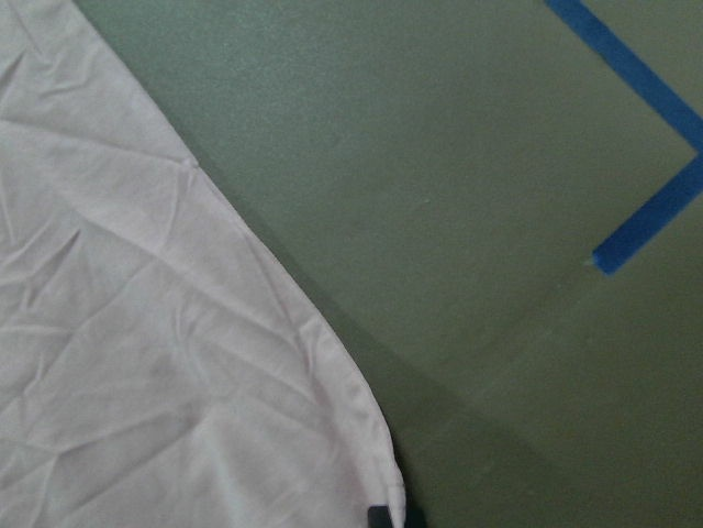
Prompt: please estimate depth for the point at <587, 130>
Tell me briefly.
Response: 18.1 centimetres from the camera.

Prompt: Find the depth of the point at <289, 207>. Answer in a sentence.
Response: The camera is 18.1 centimetres from the point at <289, 207>.

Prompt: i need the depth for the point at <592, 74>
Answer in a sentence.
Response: Its depth is about 18.4 centimetres.

